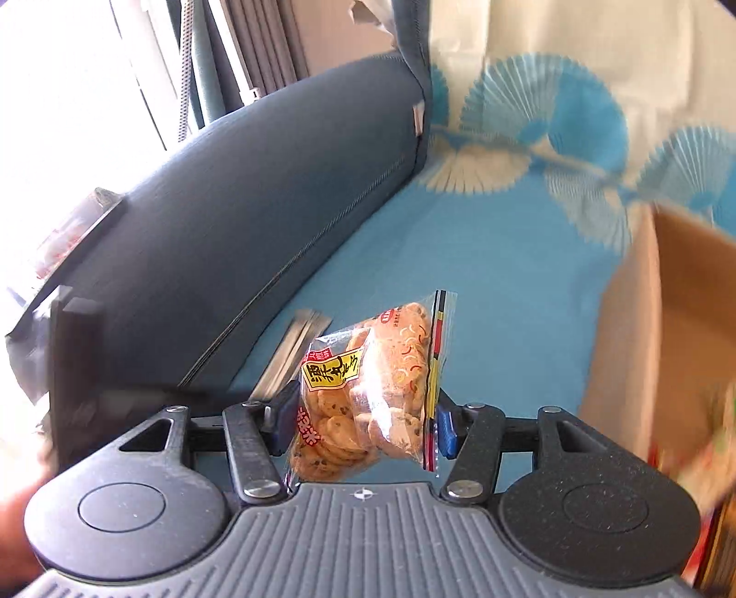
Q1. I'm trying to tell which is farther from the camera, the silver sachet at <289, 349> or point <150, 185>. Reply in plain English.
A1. In this photo, of the silver sachet at <289, 349> and point <150, 185>, the more distant one is the silver sachet at <289, 349>.

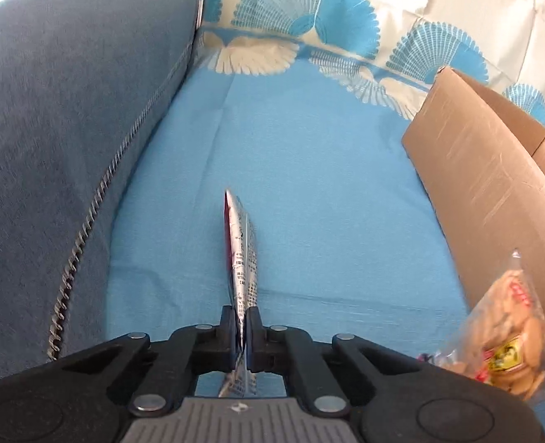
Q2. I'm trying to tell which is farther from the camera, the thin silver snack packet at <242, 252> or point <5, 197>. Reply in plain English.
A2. In this photo, of the thin silver snack packet at <242, 252> and point <5, 197>, the more distant one is the thin silver snack packet at <242, 252>.

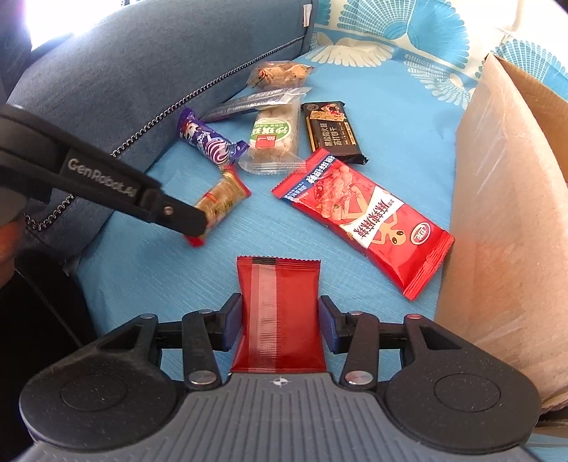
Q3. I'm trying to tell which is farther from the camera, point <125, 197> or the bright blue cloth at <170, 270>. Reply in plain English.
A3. In this photo, of point <125, 197> and the bright blue cloth at <170, 270>, the more distant one is the bright blue cloth at <170, 270>.

